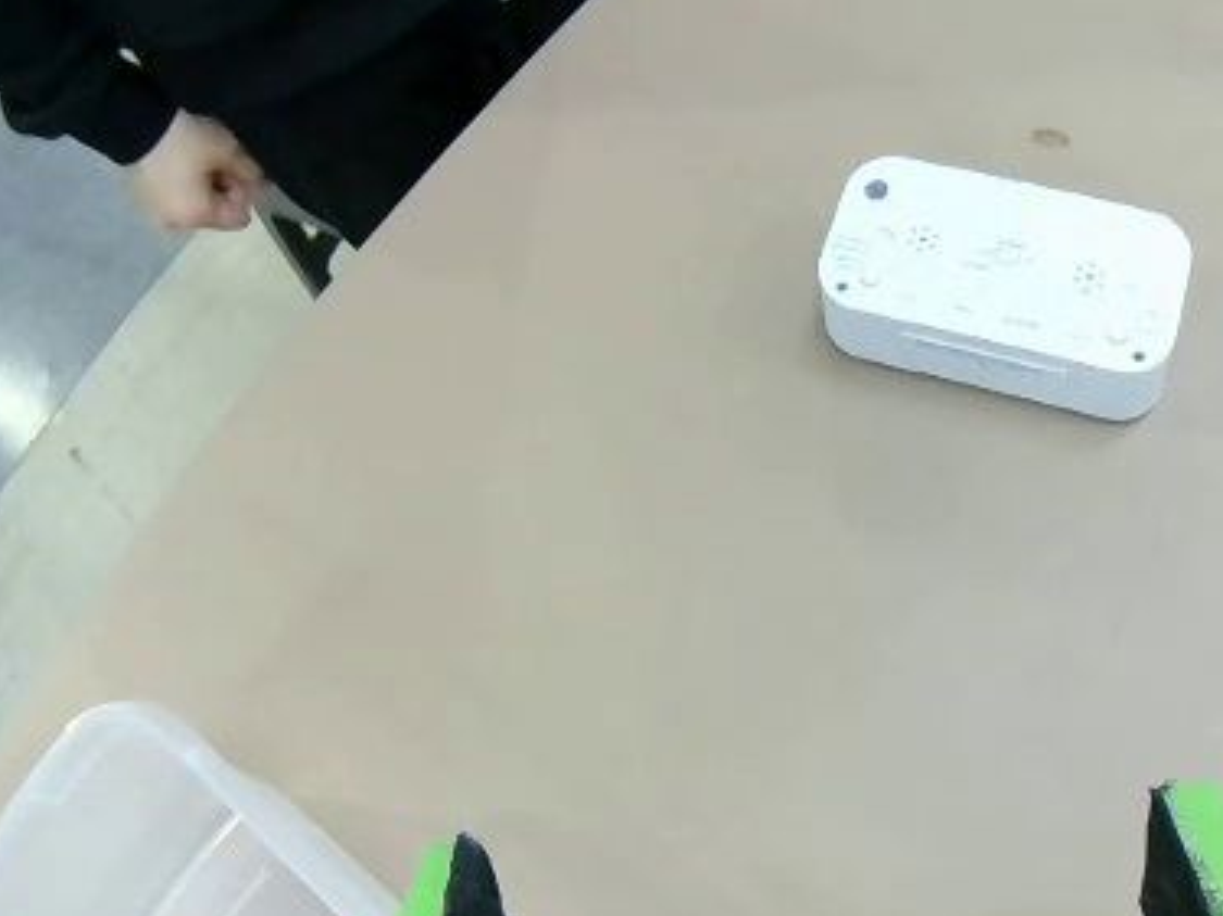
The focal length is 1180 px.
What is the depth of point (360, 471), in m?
0.493
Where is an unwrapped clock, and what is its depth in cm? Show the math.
Position in the image: (1002, 288)
Endpoints: (826, 241), (1177, 329)
Size in pixels = √((1177 - 826)² + (329 - 241)²) = 362 px
Real size ≈ 13.5 cm
Distance = focal length · real size / size in pixels = 1180 · 13.5 / 362 = 44.0 cm
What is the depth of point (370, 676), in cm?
46.4
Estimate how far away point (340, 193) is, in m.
0.733
